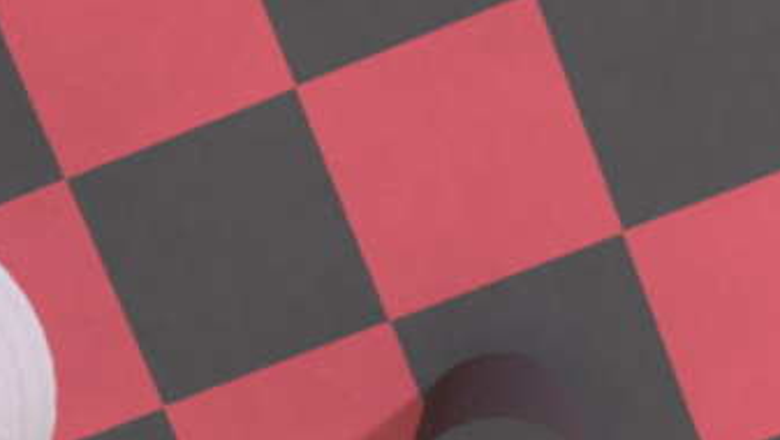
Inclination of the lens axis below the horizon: 82 deg
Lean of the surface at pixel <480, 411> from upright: 1 deg
